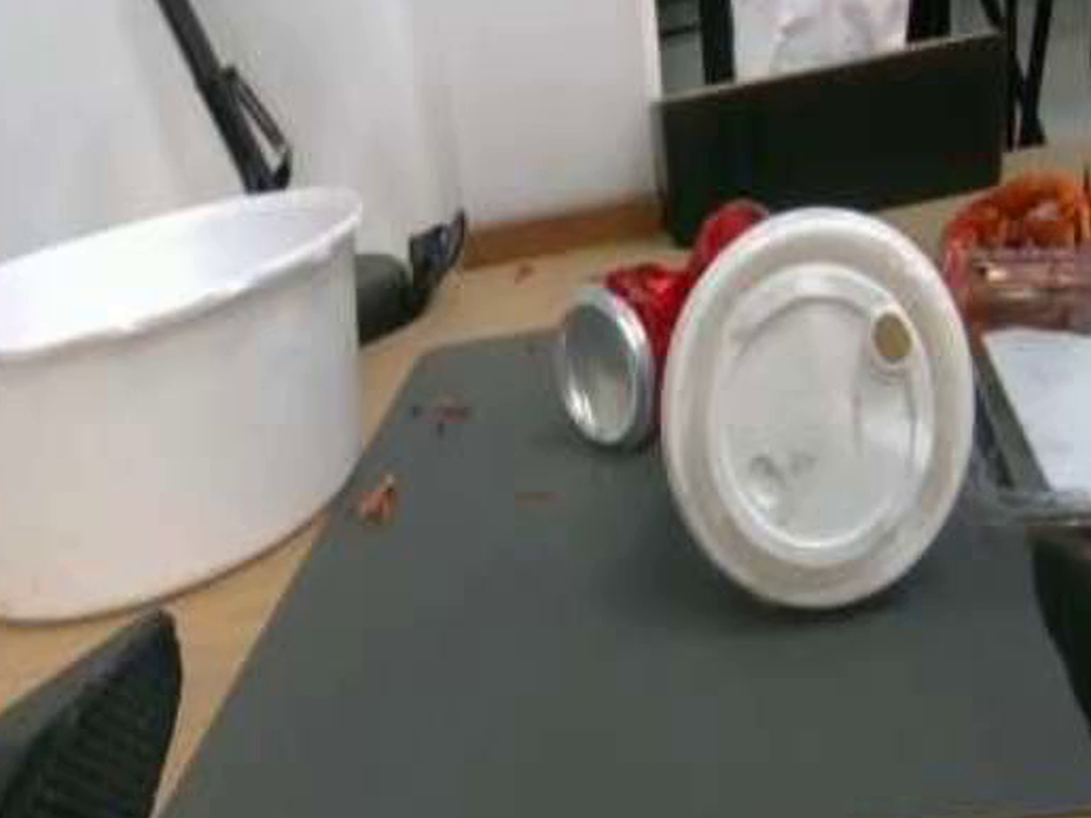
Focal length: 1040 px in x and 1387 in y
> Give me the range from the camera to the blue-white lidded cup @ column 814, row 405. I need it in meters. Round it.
0.30 m.
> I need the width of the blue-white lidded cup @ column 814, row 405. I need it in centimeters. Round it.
9 cm.
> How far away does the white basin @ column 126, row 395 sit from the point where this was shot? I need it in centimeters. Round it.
38 cm.
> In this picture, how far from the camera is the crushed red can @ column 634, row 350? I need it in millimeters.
425 mm.
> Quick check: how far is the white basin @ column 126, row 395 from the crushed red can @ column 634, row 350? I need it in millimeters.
198 mm.
